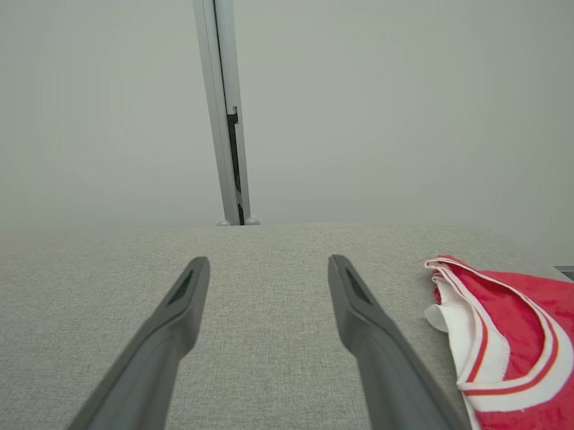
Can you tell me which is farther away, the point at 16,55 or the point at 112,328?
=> The point at 16,55, I'd say.
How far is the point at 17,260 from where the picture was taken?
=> The camera is 35.0 cm from the point at 17,260.
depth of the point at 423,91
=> About 63.7 cm.
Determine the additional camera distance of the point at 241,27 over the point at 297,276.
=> Just about 27.0 cm.
